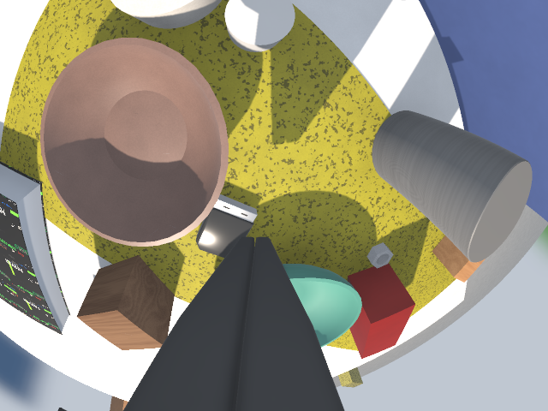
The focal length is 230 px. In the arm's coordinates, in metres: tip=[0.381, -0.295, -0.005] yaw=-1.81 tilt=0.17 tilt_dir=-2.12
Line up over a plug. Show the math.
Plug: pixel (225, 226)
Where the gripper would land: (250, 201)
Gap right in the picture ≈ -0.017 m
Gap up in the picture ≈ -0.011 m
Picture right, in the arm's axes = (cos(yaw), sin(yaw)) = (cos(-1.81), sin(-1.81)) = (-0.237, -0.972)
Picture up, in the arm's axes = (-sin(yaw), cos(yaw)) = (0.972, -0.237)
Move = gap right × picture right + gap up × picture up = -0.017 × (-0.237, -0.972) + (-0.011) × (0.972, -0.237) = (-0.007, 0.019) m
Goal = tip + move = (0.381, -0.295) + (-0.007, 0.019) = (0.374, -0.276) m
Length of the move = √((-0.007)² + 0.019²) = 0.02025 m
Lined up to begin with (within 0.02 m)? 0.02025 ≥ 0.02, so no
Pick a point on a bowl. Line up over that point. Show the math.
Bowl: pixel (134, 142)
Where the gripper would land: (250, 201)
Gap right in the picture ≈ -0.065 m
Gap up in the picture ≈ 0.046 m
Picture right, in the arm's axes = (cos(yaw), sin(yaw)) = (cos(-1.81), sin(-1.81)) = (-0.237, -0.972)
Picture up, in the arm's axes = (-sin(yaw), cos(yaw)) = (0.972, -0.237)
Move = gap right × picture right + gap up × picture up = -0.065 × (-0.237, -0.972) + 0.046 × (0.972, -0.237) = (0.060, 0.052) m
Goal = tip + move = (0.381, -0.295) + (0.060, 0.052) = (0.441, -0.243) m
Length of the move = √(0.060² + 0.052²) = 0.079 m
Lined up to begin with (within 0.02 m)? 0.079 ≥ 0.02, so no
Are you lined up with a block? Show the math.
Block: pixel (379, 309)
Where the gripper would land: (250, 201)
Gap right in the picture ≈ 0.096 m
Gap up in the picture ≈ -0.083 m
Picture right, in the arm's axes = (cos(yaw), sin(yaw)) = (cos(-1.81), sin(-1.81)) = (-0.237, -0.972)
Picture up, in the arm's axes = (-sin(yaw), cos(yaw)) = (0.972, -0.237)
Move = gap right × picture right + gap up × picture up = 0.096 × (-0.237, -0.972) + (-0.083) × (0.972, -0.237) = (-0.103, -0.074) m
Goal = tip + move = (0.381, -0.295) + (-0.103, -0.074) = (0.278, -0.369) m
Length of the move = √((-0.103)² + (-0.074)²) = 0.127 m
Lined up (within 0.02 m)? 0.127 ≥ 0.02, so no
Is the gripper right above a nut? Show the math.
Nut: pixel (377, 253)
Where the gripper would land: (250, 201)
Gap right in the picture ≈ 0.101 m
Gap up in the picture ≈ -0.052 m
Picture right, in the arm's axes = (cos(yaw), sin(yaw)) = (cos(-1.81), sin(-1.81)) = (-0.237, -0.972)
Picture up, in the arm's axes = (-sin(yaw), cos(yaw)) = (0.972, -0.237)
Move = gap right × picture right + gap up × picture up = 0.101 × (-0.237, -0.972) + (-0.052) × (0.972, -0.237) = (-0.074, -0.086) m
Goal = tip + move = (0.381, -0.295) + (-0.074, -0.086) = (0.307, -0.381) m
Length of the move = √((-0.074)² + (-0.086)²) = 0.113 m
Lined up (within 0.02 m)? 0.113 ≥ 0.02, so no
